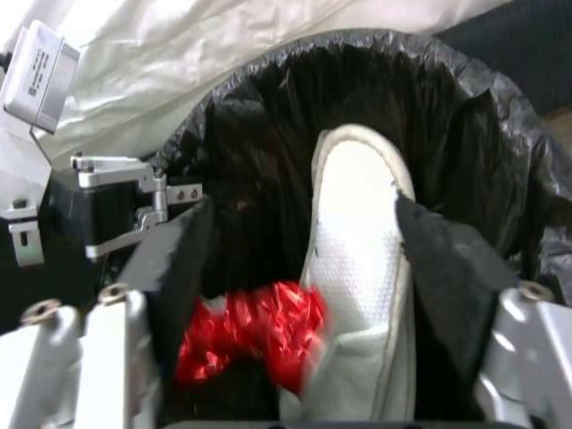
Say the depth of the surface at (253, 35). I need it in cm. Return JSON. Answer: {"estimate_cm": 27}
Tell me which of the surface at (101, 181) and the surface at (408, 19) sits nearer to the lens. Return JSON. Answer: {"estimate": "surface at (101, 181)"}
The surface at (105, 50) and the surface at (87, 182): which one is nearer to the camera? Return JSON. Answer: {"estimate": "surface at (87, 182)"}
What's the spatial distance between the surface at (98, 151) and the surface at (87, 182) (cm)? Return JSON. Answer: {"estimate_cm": 17}
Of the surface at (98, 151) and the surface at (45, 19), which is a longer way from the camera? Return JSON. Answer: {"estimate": "surface at (98, 151)"}
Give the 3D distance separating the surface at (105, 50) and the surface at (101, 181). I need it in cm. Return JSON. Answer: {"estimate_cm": 13}
